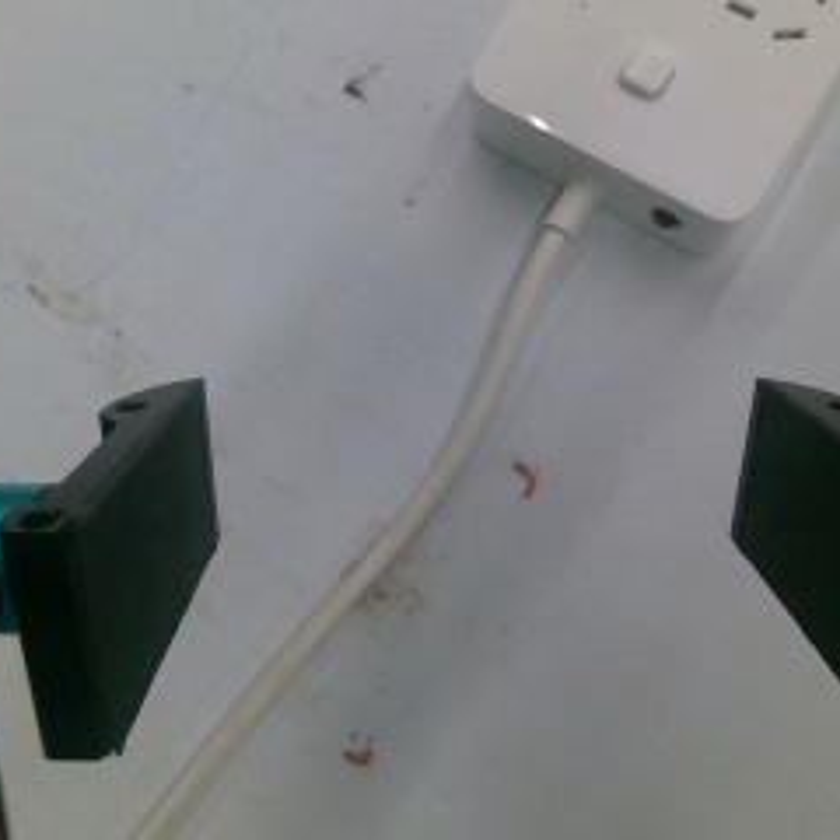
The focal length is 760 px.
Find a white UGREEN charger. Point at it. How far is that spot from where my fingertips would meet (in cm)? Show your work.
Where the fingertips would meet: at (474, 470), depth ≈ 11.4 cm
White UGREEN charger: at (659, 96), depth ≈ 20.2 cm
Ahead = object depth - fingertip depth = 20.2 - 11.4 = 8.8 cm
Right of the fingertips ≈ 5.7 cm
Down from the fingertips ≈ -9.4 cm
Distance = √(ahead² + right² + down²) = √(8.8² + 5.7² + (-9.4)²) = 14.1 cm
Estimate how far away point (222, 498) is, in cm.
24.0
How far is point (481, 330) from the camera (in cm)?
23.2
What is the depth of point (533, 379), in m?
0.23
